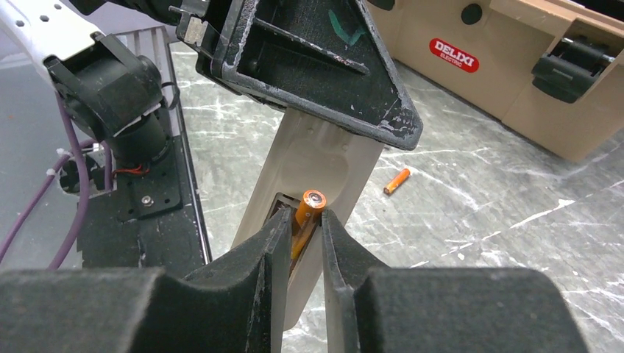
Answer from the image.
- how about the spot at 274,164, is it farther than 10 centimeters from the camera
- Yes.
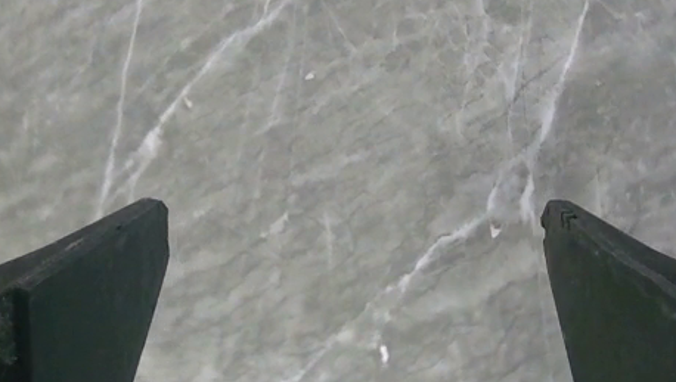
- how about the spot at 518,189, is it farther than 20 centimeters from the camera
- Yes.
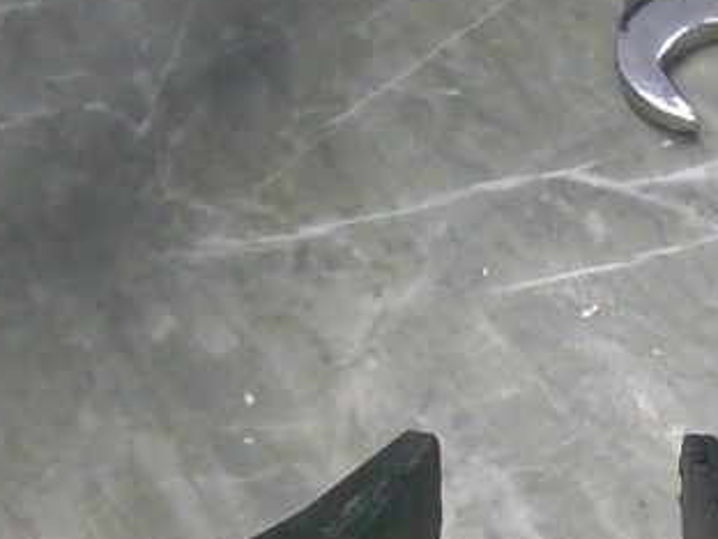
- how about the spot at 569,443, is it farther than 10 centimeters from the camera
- Yes.
